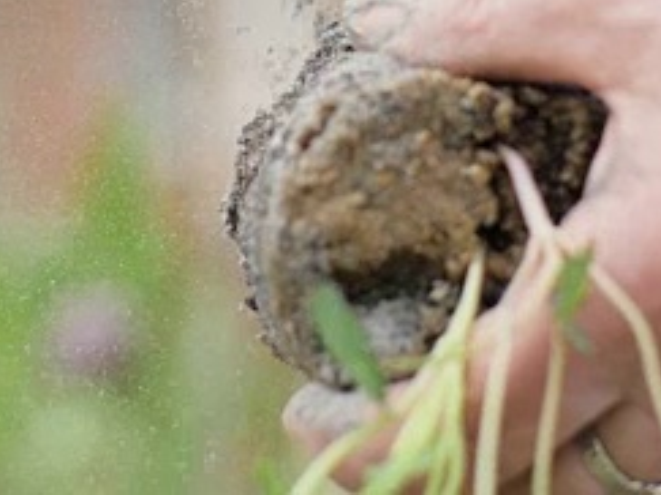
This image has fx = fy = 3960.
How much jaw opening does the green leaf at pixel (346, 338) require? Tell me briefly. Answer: Just about 0.3 inches.
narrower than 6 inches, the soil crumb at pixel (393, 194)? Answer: Yes
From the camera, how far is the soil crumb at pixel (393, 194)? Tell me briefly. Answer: Roughly 29.2 inches.
